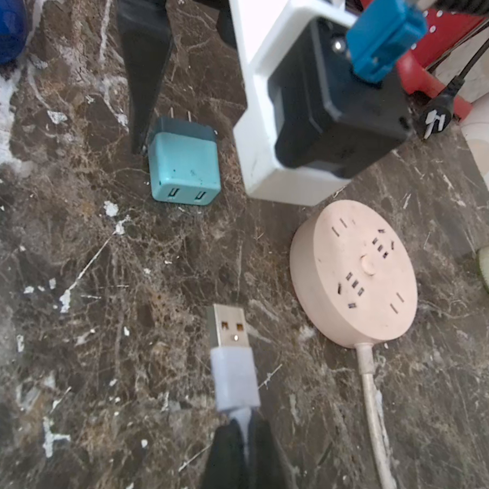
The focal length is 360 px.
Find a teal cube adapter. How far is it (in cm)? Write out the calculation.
Pixel: (181, 151)
Edge pixels: (149, 164), (218, 158)
Apparent size = √((218 − 149)² + (164 − 158)²) = 69 px
True size ≈ 4.3 cm
Depth = focal length × true size / apparent size = 360 × 4.3 / 69 = 22.4 cm
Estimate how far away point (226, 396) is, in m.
0.098
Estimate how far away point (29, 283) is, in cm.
18.0
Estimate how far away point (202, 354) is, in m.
0.209
